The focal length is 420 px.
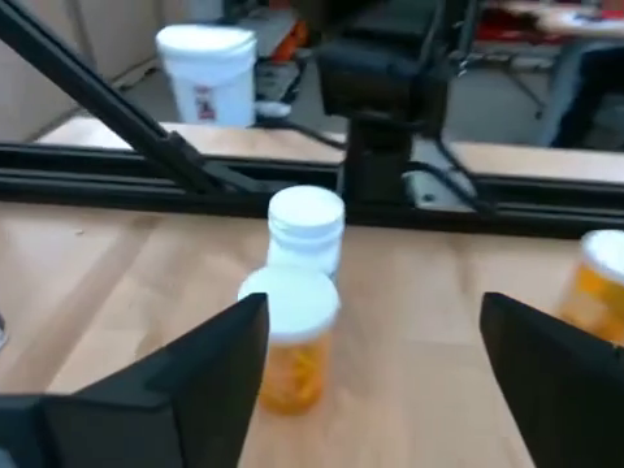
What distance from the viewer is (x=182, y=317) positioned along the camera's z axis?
26.4 centimetres

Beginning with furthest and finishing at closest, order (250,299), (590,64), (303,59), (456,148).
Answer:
(303,59) > (590,64) > (456,148) > (250,299)

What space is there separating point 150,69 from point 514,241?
333.4 cm

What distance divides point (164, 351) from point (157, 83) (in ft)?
10.75

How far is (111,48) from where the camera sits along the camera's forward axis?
2695 mm

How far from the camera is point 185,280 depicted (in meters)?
0.29

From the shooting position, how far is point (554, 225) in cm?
33.1

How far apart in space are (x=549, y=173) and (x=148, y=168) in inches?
15.34

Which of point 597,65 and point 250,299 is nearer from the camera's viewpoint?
point 250,299

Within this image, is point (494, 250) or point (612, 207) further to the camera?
point (612, 207)

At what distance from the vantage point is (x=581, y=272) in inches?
8.94

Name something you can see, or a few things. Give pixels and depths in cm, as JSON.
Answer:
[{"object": "white tub", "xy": [208, 72], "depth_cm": 183.9}]

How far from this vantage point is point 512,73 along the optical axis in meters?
3.47

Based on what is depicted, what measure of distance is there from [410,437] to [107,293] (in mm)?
207

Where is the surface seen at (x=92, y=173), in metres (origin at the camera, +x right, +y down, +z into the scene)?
(-0.190, -0.052, 0.376)

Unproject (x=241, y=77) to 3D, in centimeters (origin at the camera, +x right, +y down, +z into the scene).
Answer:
(-31.7, -70.6, 192.2)

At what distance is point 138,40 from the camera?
2.95 meters

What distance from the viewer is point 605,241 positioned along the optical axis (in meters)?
0.22
